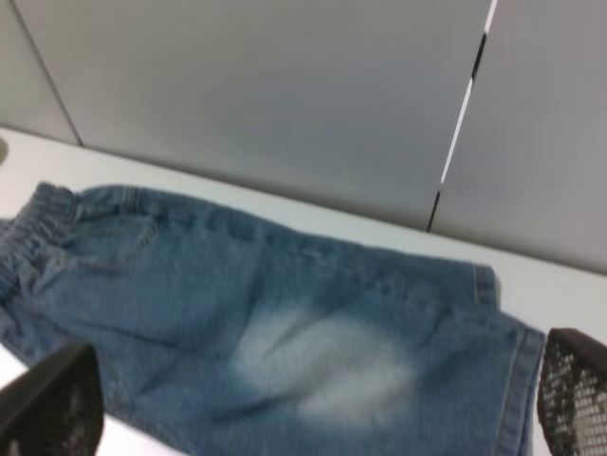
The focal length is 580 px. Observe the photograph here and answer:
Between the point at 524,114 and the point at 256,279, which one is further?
the point at 256,279

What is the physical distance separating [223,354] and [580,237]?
0.343 meters

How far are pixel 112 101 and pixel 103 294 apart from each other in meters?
0.198

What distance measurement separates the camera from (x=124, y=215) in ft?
1.982

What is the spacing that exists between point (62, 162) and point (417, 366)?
1.458 ft

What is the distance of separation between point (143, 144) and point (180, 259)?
0.151m

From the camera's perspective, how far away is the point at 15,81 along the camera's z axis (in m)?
0.619

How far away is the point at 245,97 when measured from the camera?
0.528 m

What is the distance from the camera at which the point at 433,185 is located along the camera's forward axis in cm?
54.7

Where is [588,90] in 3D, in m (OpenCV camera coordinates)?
(0.200, -0.097, 0.412)

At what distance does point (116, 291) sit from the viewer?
1.800 feet

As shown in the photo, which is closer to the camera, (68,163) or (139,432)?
(139,432)

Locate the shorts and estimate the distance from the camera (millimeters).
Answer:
[285, 313], 538 millimeters

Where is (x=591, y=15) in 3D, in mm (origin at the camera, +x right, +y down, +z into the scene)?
(180, -134, 367)

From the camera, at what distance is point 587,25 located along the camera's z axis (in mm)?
373

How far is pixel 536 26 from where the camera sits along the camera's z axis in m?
0.385

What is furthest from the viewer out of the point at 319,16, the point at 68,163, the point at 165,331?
the point at 68,163

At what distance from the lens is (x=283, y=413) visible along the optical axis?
48.3 cm
